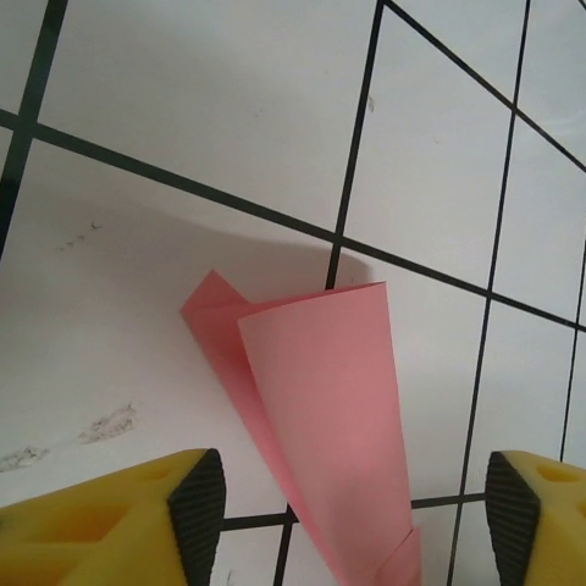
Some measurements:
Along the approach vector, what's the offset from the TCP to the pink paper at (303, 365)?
roughly 6.2 cm
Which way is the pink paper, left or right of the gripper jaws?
left
